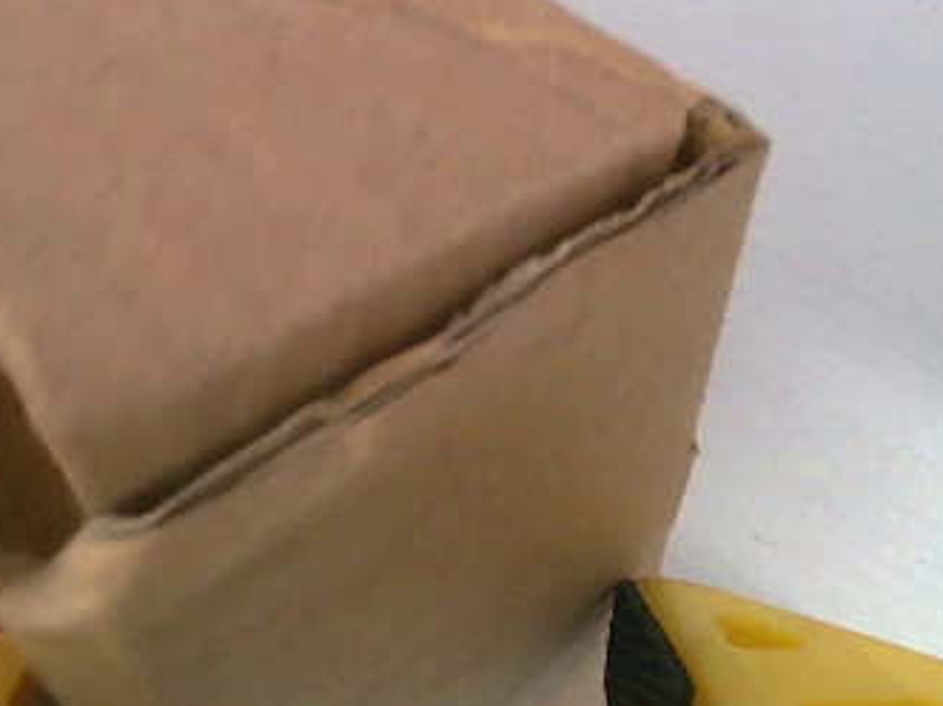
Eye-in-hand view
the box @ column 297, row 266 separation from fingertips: 5 cm
